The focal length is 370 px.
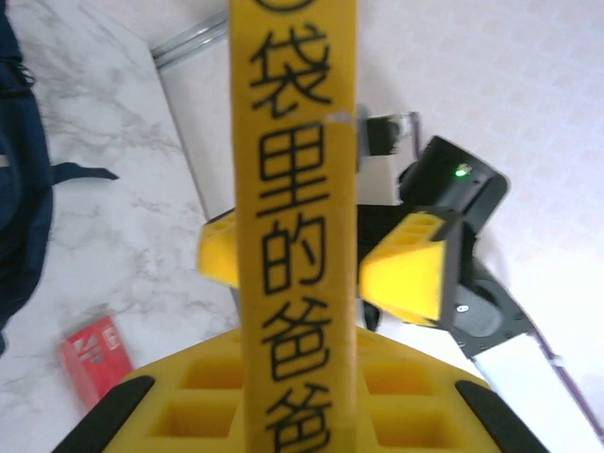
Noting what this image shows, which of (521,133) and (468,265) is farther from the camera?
(521,133)

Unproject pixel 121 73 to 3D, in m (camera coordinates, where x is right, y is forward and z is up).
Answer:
(-0.298, 0.608, 0.252)

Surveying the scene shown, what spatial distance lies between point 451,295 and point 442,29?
622mm

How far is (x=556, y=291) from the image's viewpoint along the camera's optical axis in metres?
0.51

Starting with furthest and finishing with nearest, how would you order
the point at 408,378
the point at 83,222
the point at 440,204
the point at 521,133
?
1. the point at 521,133
2. the point at 83,222
3. the point at 440,204
4. the point at 408,378

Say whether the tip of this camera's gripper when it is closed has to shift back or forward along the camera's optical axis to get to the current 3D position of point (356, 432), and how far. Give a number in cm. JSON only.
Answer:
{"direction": "back", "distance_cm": 4.4}

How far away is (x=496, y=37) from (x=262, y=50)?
704 mm

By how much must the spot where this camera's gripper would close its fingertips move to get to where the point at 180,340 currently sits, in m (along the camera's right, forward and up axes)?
(-0.173, 0.433, -0.136)

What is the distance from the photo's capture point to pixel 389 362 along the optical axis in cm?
7.0

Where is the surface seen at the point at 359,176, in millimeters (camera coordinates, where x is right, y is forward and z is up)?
(37, 234, 30)

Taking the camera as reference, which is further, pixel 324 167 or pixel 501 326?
pixel 501 326

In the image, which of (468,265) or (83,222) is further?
(83,222)

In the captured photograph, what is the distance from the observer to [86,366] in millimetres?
366

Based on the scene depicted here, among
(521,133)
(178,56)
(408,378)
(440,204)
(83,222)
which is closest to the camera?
(408,378)

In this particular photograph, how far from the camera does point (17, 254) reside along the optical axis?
0.907 feet

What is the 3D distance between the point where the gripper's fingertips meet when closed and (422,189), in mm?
219

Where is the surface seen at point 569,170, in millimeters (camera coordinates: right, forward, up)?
(371, 505, 75)

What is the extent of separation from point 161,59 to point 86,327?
0.59 m

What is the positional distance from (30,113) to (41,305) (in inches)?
7.03

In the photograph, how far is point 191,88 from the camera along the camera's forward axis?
770 mm

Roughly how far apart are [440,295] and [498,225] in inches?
18.06

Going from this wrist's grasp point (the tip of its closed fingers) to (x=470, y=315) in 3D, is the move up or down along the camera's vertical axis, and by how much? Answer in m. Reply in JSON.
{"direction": "down", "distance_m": 0.039}

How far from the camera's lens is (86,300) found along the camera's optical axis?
40.1cm

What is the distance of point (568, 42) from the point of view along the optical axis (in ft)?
1.70

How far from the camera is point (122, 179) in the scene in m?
0.52

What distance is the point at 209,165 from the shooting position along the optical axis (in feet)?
2.51

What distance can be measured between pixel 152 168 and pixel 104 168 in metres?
0.12
